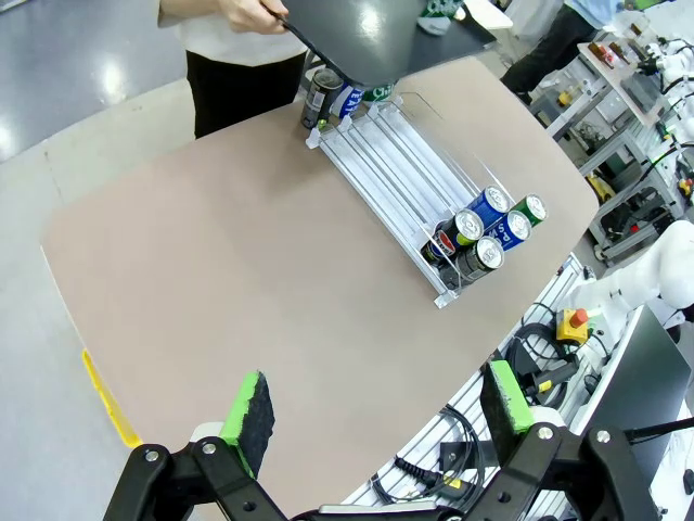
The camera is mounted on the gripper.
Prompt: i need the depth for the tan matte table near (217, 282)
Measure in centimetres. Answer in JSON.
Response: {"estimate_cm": 54.6}

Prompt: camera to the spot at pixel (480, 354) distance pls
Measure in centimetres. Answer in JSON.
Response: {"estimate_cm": 64.1}

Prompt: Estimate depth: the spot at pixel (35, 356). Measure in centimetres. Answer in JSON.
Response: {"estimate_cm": 107.8}

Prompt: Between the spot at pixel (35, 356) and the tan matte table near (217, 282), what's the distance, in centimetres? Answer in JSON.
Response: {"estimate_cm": 112.2}

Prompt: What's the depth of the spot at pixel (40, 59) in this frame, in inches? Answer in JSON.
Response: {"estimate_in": 59.4}

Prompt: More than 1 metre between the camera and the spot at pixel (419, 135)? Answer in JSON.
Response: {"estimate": false}

